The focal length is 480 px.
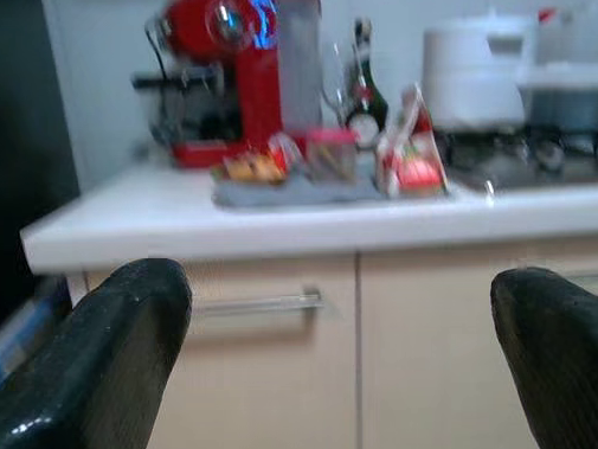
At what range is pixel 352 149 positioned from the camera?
0.60 meters

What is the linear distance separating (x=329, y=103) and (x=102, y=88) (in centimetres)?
45.0

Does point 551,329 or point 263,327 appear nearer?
point 551,329

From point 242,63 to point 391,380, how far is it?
1.730 feet

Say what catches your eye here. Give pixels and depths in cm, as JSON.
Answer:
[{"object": "bottle", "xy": [365, 90], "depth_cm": 90.0}, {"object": "red coffee machine", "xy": [235, 68], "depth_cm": 80.1}, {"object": "red-and-white packet", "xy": [412, 162], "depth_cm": 53.2}]

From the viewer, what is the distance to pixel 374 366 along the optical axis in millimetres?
554

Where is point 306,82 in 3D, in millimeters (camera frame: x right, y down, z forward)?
(12, -236, 809)

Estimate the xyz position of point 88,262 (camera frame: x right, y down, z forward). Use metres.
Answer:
(-0.207, 0.037, 0.473)

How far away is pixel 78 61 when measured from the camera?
944 millimetres

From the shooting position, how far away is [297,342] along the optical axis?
53.5cm

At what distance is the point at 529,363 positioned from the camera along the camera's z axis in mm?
85

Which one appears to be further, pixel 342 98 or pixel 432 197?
pixel 342 98

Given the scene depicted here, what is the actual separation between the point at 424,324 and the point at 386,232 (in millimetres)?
128

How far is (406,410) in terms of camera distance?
57.6cm

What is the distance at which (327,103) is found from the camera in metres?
0.90

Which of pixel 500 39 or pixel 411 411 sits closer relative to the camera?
pixel 411 411

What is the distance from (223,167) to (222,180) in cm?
2.3

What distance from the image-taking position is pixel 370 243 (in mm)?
495
